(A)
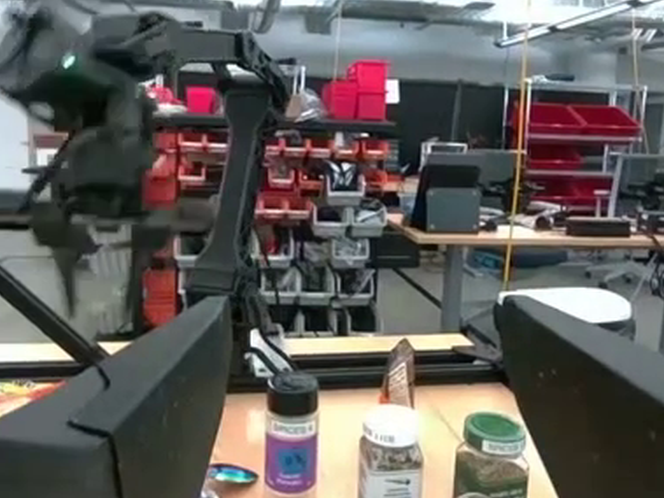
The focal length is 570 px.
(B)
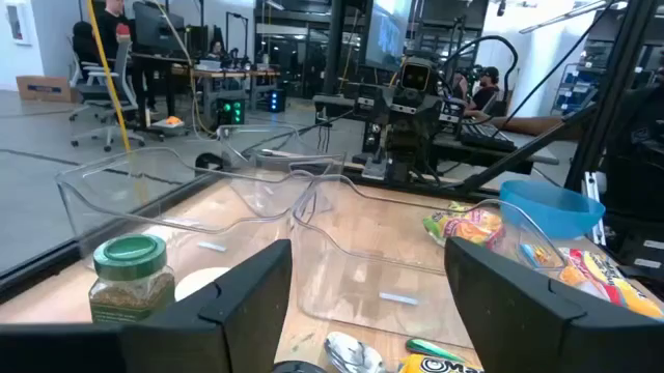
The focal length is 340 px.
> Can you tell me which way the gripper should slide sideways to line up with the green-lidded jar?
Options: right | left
left
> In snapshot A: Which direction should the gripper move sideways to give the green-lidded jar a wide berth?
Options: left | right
left
